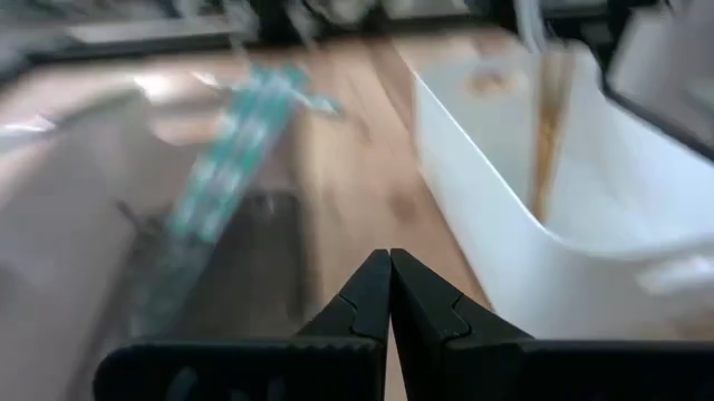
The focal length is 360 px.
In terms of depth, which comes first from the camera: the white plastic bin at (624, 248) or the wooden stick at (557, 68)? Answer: The white plastic bin is nearer the lens.
